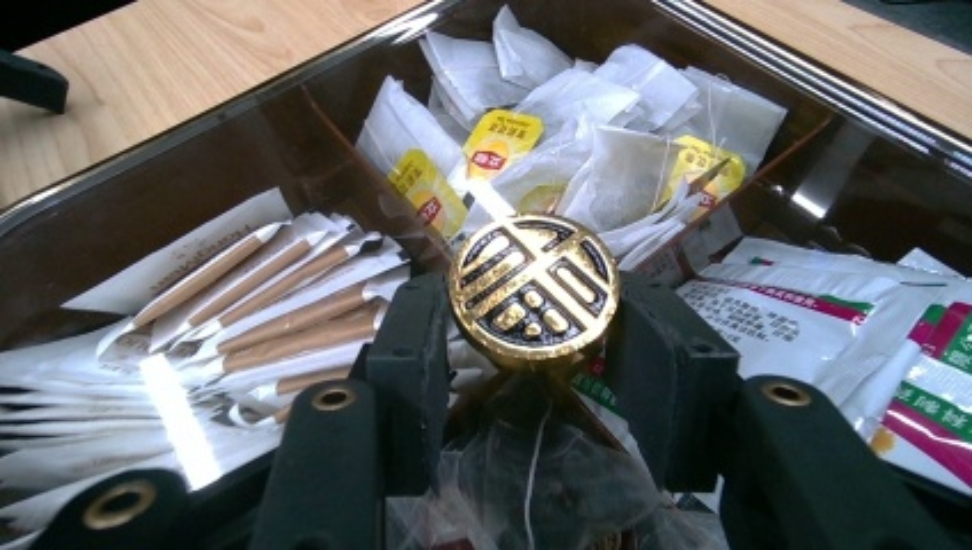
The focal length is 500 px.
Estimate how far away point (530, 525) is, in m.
0.099
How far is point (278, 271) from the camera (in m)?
0.161
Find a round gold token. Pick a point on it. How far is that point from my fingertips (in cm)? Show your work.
Where the fingertips would meet: pixel (524, 303), depth: about 11.2 cm
Round gold token: pixel (535, 289), depth: about 9.2 cm
Forward = object depth - fingertip depth = 9.2 - 11.2 = -2.0 cm
Right of the fingertips: about 0.0 cm
Down from the fingertips: about -0.4 cm
Straight-line distance = sqrt(forward^2 + right^2 + down^2) = sqrt((-2.0)^2 + 0.0^2 + (-0.4)^2) = 2.0 cm
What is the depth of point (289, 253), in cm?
16.3
